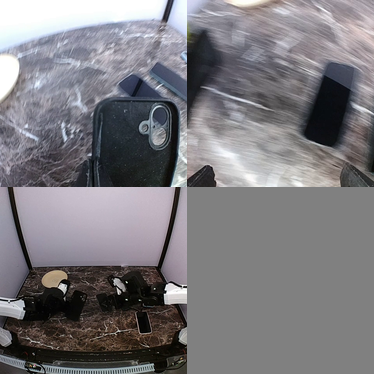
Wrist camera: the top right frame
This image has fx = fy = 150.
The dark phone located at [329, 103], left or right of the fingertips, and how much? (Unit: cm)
right by 8.3
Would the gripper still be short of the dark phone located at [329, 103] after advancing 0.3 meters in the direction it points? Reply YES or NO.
NO
